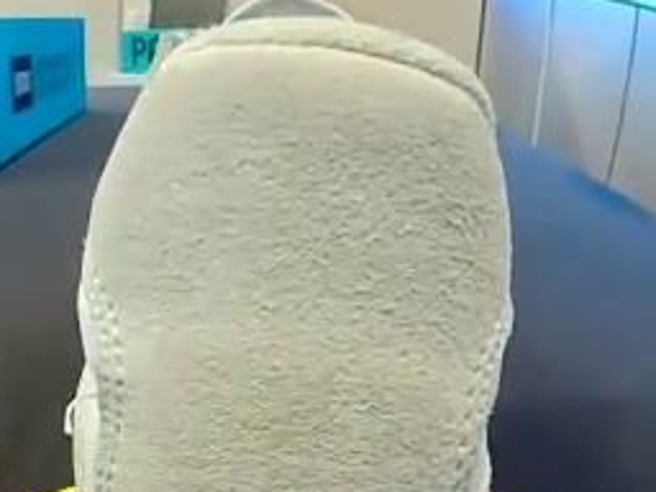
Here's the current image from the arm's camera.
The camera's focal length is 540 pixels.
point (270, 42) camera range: 6.5 centimetres
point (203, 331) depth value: 6.1 centimetres
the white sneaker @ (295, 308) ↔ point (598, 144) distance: 268.3 centimetres
